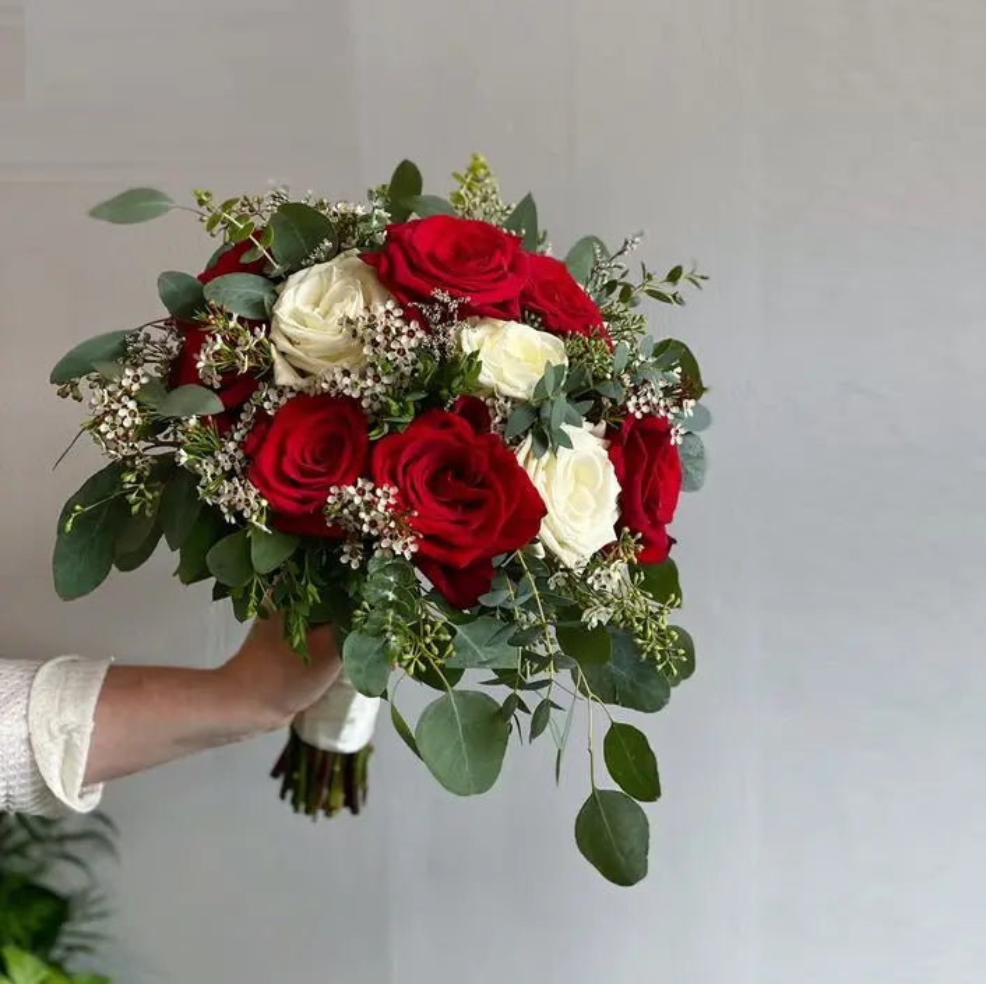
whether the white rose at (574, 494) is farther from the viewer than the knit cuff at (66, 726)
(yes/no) no
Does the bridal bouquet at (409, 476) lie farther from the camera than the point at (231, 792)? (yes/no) no
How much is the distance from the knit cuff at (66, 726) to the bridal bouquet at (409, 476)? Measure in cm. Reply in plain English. The real-world distance between the knit cuff at (66, 726) and the bridal bouquet at (409, 476) is approximately 32.8 centimeters.
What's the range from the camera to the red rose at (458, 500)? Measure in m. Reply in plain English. The red rose at (458, 500) appears at a camera distance of 0.792 meters.
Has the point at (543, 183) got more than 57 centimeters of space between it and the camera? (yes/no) yes
